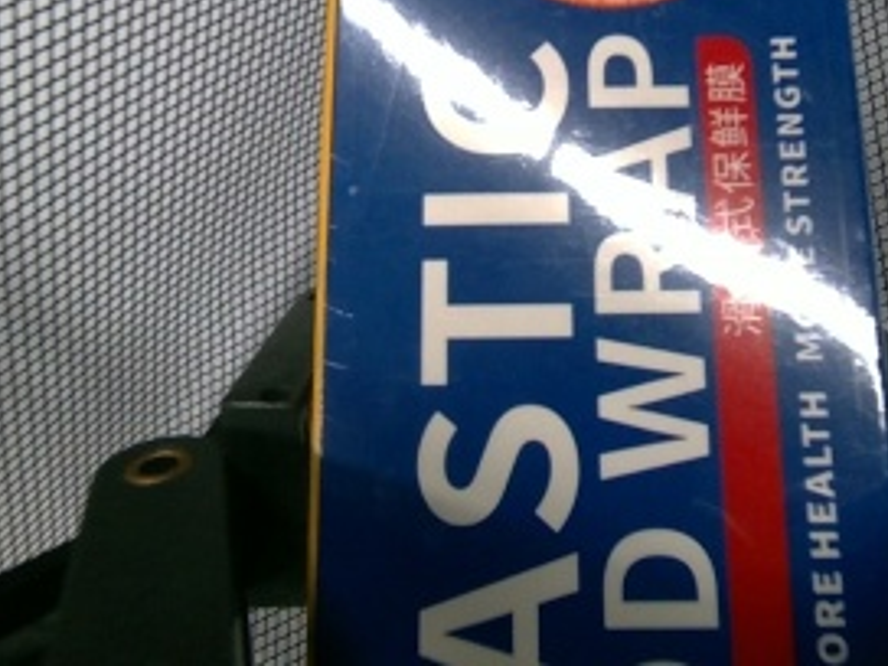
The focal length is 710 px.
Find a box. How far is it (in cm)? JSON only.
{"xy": [595, 308], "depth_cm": 6.9}
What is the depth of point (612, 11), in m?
0.074
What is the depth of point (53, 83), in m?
0.266
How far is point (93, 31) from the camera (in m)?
0.267
